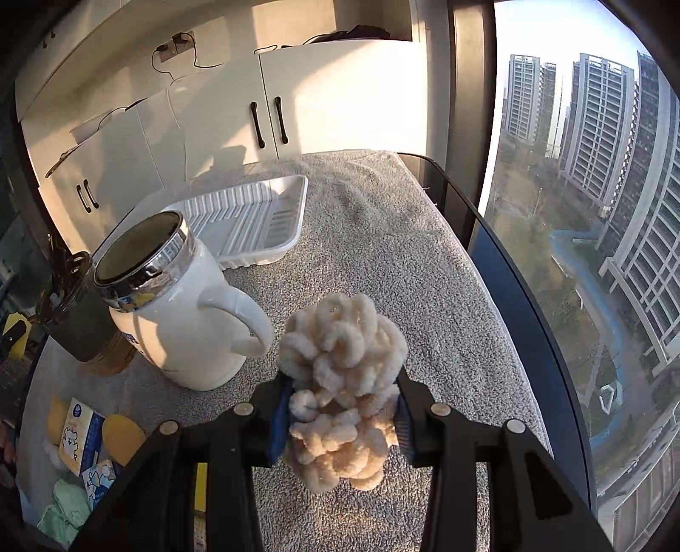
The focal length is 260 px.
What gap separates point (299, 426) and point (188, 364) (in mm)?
110

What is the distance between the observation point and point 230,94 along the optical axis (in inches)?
17.88

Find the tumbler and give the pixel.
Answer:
(80, 314)

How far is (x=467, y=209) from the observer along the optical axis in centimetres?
34.1

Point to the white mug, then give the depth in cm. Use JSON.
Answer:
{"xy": [178, 314], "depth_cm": 12.9}

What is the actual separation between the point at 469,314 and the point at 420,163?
39.4 centimetres

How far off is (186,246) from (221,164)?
2.035ft

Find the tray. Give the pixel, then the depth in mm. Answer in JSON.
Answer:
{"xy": [251, 221], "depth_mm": 343}

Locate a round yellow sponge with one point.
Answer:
(121, 432)

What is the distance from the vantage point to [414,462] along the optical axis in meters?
0.064

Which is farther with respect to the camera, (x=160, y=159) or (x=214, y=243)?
(x=160, y=159)

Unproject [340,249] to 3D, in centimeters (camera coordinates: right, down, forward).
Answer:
(-0.1, -5.0, 28.1)

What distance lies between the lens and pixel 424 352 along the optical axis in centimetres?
19.0

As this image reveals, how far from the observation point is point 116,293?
0.346ft

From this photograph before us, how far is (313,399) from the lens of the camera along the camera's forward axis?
0.288 ft

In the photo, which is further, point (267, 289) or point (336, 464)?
point (267, 289)

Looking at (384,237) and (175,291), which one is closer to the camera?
(175,291)

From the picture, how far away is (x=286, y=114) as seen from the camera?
0.516 metres

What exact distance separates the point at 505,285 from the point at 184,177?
80.4 cm

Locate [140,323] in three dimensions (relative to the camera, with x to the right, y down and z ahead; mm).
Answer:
(-116, 16, 118)

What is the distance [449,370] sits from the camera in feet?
0.576
